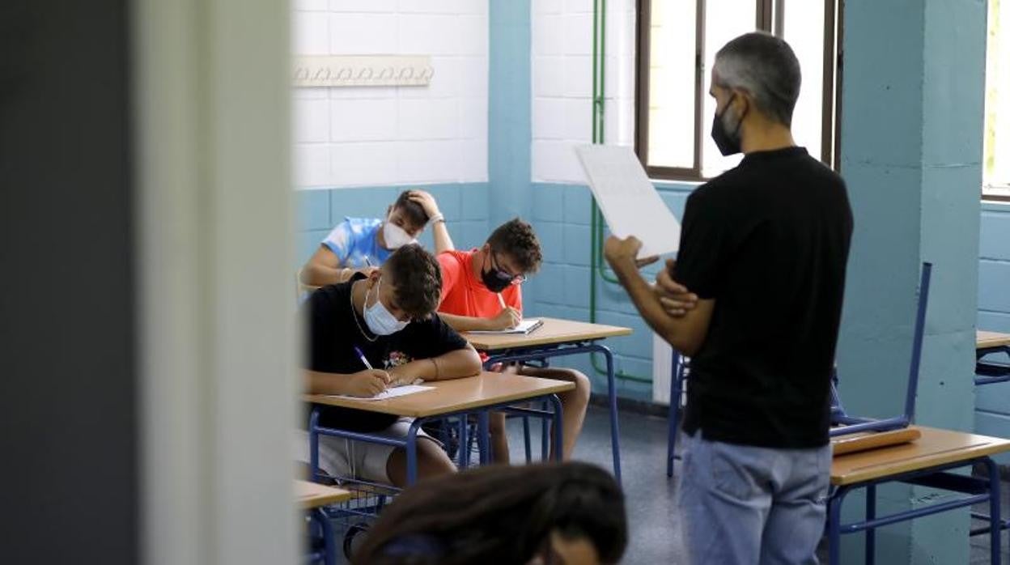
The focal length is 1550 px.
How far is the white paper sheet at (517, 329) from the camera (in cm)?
582.0
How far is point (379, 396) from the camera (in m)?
4.426
